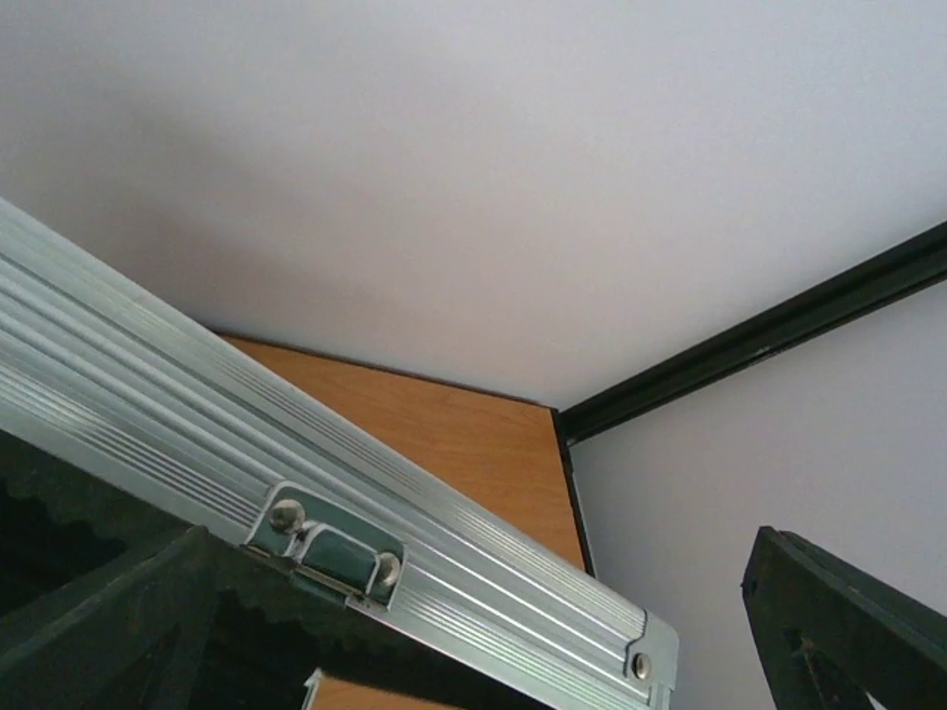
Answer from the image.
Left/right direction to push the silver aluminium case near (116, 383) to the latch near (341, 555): right.
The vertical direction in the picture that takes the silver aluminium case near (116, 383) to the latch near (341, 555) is down.
